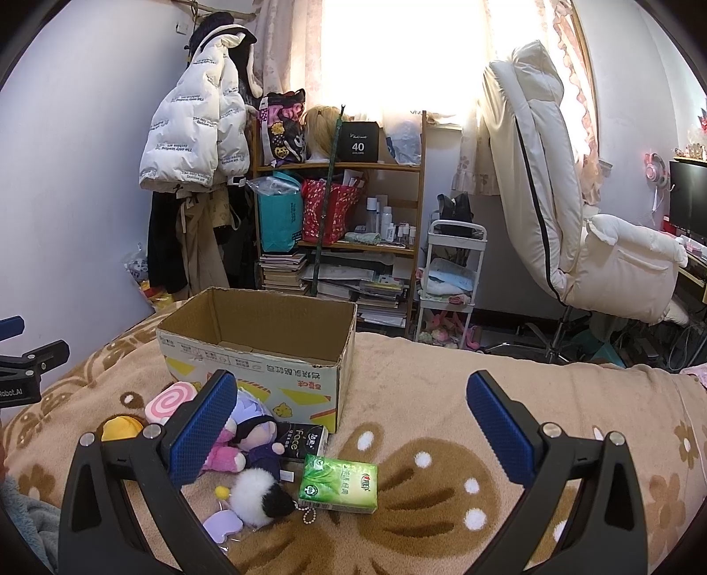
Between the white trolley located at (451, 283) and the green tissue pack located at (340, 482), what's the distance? 31.8in
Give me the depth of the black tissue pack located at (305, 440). 10.5in
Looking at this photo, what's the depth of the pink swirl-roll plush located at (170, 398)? 10.3in
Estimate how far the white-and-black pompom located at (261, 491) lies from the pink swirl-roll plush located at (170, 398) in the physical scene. 6.5in
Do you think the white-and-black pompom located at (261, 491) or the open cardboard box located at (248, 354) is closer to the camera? the white-and-black pompom
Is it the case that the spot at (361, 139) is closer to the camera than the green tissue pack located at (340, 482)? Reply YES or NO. NO
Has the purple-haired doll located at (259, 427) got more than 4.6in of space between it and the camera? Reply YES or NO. YES
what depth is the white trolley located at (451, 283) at 35.7in
